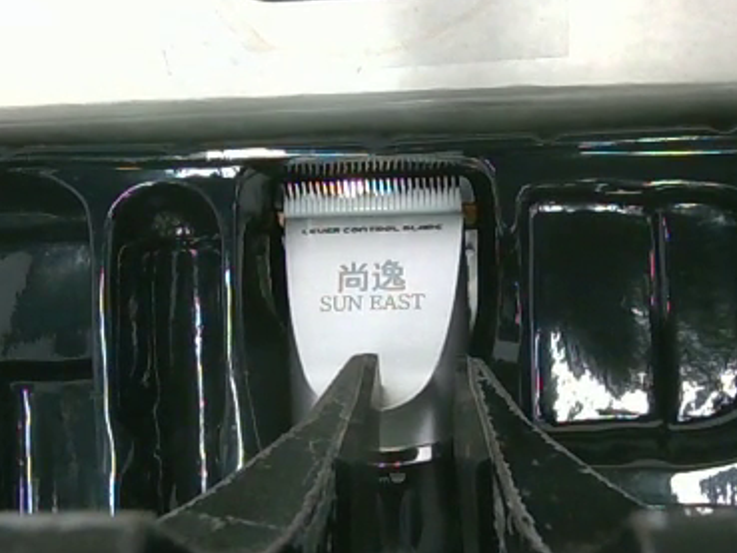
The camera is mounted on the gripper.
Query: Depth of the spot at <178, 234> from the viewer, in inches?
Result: Looks like 6.2 inches.
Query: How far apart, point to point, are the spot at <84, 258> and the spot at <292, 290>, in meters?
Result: Looks like 0.063 meters.
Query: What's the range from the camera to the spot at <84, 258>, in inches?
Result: The spot at <84, 258> sits about 7.7 inches away.
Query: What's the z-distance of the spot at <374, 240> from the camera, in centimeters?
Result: Roughly 16.2 centimeters.
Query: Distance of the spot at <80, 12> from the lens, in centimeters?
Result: The depth is 13.9 centimeters.
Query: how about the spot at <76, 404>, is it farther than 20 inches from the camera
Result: no
